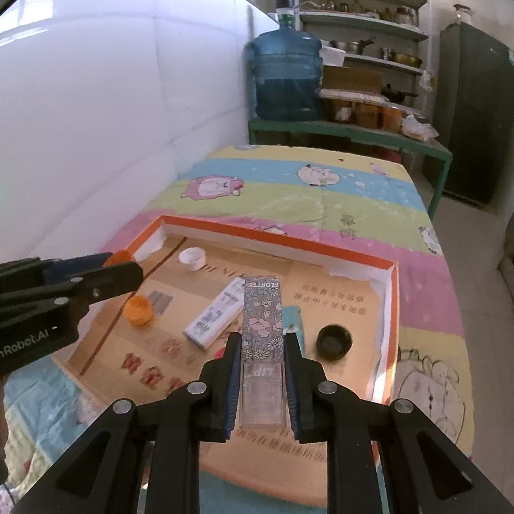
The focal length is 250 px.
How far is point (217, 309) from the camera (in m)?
0.22
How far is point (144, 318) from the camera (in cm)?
22.0
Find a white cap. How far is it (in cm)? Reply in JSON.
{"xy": [192, 258], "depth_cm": 27.6}
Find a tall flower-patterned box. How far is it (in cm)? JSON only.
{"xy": [261, 318], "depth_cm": 11.9}
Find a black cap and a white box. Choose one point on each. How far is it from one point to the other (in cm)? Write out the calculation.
Black cap: pixel (334, 342), depth: about 20.0 cm
White box: pixel (217, 318), depth: about 21.3 cm
Gap in the image plane: about 10.2 cm
Depth gap = 21.3 - 20.0 = 1.3 cm
Distance = sqrt(gap in the image plane^2 + depth gap^2) = sqrt(10.2^2 + 1.3^2) = 10.3 cm
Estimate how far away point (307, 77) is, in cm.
70.5
